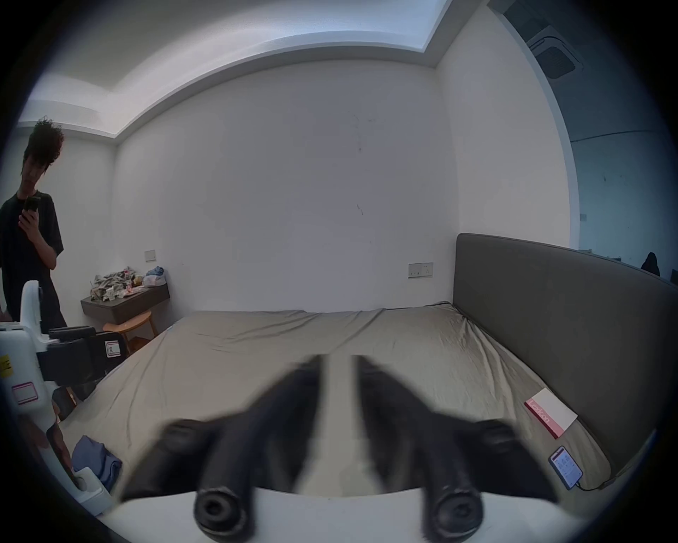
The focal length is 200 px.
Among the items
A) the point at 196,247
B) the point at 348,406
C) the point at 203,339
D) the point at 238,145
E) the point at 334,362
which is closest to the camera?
the point at 348,406

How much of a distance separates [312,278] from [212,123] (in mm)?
1378

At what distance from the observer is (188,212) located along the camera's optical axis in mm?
1162

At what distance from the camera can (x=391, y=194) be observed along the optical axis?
114.1cm

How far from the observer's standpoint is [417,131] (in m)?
1.030

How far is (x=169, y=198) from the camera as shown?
1.127 meters

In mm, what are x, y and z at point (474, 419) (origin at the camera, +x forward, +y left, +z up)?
(413, -419, -457)

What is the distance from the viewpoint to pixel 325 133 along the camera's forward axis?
1.054m

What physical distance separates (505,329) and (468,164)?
94.9 cm

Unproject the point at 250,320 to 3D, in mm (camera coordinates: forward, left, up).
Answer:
(1204, 575, -316)

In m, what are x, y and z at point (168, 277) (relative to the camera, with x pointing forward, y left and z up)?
(1.281, 1.429, -0.045)

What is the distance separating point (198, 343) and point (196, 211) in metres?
0.908

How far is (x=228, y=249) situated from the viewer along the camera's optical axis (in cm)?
122.8

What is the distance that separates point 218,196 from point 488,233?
1.685 metres

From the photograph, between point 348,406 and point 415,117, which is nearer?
point 348,406

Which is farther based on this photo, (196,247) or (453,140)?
(196,247)

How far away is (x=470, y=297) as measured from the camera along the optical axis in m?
1.029

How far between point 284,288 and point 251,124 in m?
1.147

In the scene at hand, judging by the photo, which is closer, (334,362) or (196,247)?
(334,362)

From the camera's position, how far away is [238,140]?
105.2 centimetres

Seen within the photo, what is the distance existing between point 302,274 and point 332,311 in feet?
1.033

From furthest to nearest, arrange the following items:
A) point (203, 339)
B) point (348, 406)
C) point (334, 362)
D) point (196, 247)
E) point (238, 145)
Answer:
1. point (196, 247)
2. point (238, 145)
3. point (203, 339)
4. point (334, 362)
5. point (348, 406)

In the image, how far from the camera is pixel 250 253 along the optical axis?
1.235 metres
